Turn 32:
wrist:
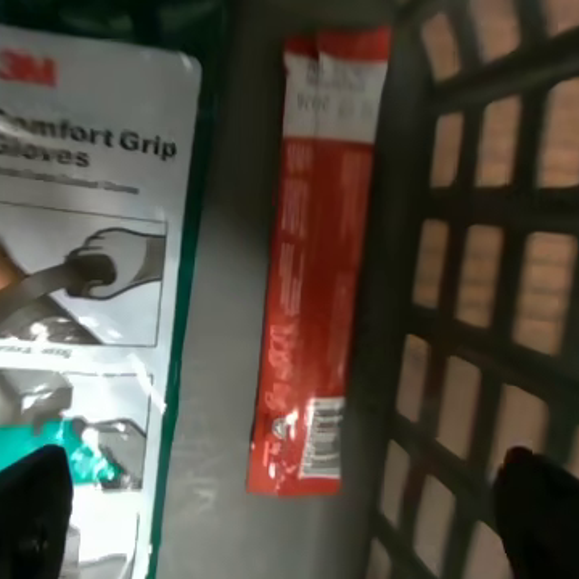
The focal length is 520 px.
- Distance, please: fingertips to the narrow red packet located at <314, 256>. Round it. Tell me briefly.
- I'd put it at 9cm.
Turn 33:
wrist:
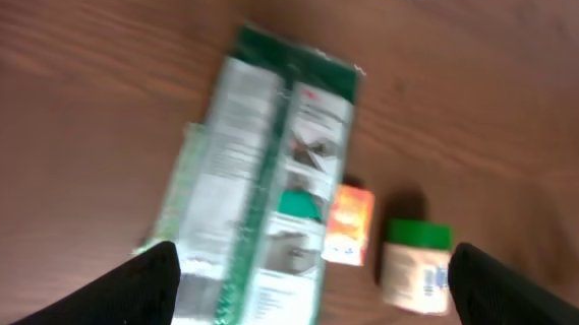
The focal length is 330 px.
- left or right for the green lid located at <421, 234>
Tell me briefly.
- Right, as far as I can tell.
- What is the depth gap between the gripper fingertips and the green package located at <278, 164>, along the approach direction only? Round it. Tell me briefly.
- 19cm or so.
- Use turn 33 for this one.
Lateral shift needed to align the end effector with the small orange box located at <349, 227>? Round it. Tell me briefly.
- Around 4cm right.
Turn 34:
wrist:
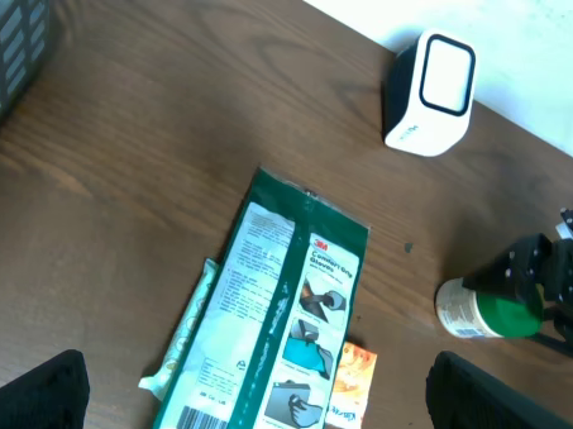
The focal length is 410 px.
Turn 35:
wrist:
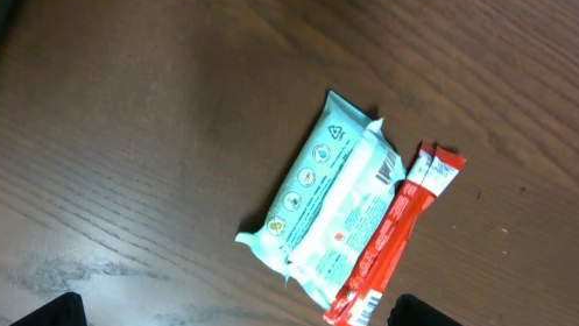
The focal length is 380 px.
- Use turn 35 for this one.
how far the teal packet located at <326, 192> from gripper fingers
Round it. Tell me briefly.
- That's about 17cm.
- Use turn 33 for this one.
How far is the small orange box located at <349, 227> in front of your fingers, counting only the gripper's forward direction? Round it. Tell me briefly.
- It's 19cm.
